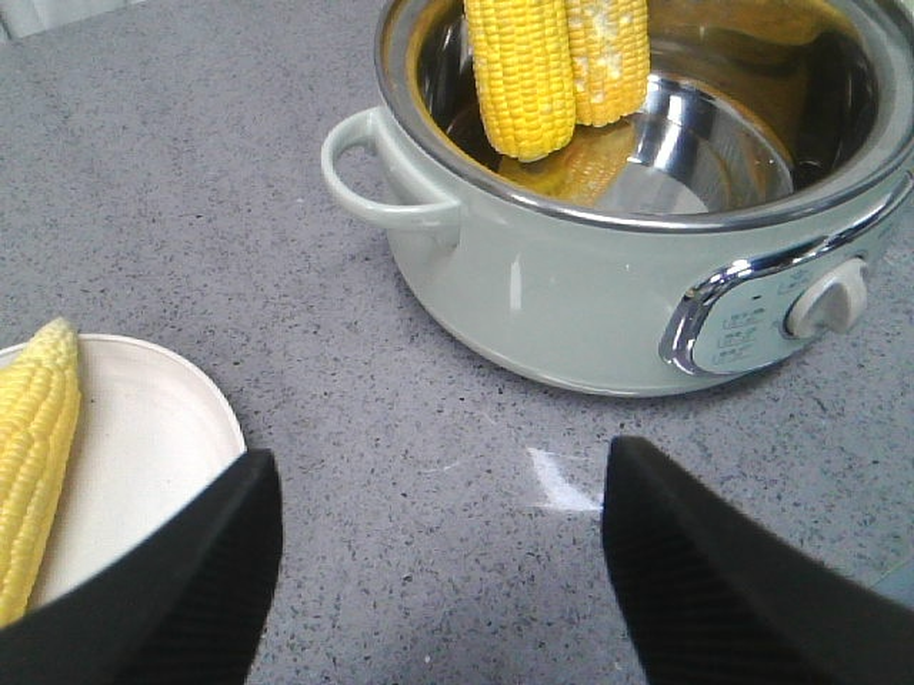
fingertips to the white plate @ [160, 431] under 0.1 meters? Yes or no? no
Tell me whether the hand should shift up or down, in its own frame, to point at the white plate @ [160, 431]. down
